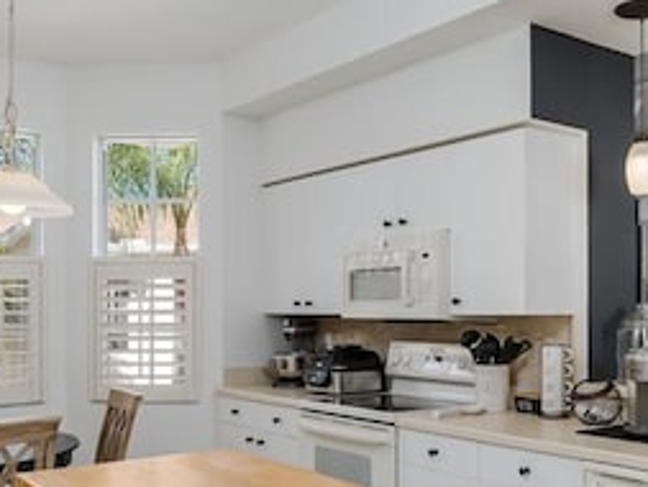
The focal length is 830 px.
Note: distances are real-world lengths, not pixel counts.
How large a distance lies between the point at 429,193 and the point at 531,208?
0.65 meters

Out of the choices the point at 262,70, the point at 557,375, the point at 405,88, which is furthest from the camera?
the point at 262,70

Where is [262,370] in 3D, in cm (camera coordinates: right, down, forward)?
(-37, 81, 531)

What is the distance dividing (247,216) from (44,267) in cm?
123

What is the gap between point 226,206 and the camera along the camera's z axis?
5.30 m

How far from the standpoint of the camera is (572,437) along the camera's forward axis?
2907mm

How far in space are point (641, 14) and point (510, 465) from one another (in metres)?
1.86

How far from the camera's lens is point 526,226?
11.4 feet

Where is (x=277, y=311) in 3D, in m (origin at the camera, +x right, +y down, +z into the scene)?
(-0.26, 0.43, 5.25)

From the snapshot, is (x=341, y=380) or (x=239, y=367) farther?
(x=239, y=367)

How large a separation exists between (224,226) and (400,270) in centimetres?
162

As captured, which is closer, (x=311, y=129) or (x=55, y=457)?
(x=55, y=457)

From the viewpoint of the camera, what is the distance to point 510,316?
3.76m

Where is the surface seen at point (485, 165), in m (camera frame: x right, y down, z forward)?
(0.73, -0.34, 3.65)

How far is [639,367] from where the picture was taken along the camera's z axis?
113 inches

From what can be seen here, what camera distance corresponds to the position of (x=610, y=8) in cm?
324

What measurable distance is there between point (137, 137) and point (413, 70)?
2.11 m

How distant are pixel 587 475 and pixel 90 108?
13.1 feet

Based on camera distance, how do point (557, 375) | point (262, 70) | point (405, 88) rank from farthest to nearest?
point (262, 70), point (405, 88), point (557, 375)

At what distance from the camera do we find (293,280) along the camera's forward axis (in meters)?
5.07

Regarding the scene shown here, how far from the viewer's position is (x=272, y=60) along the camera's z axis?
4.84 meters

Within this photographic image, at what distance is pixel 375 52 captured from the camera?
3.99 m

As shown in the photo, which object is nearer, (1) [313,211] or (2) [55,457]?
(2) [55,457]
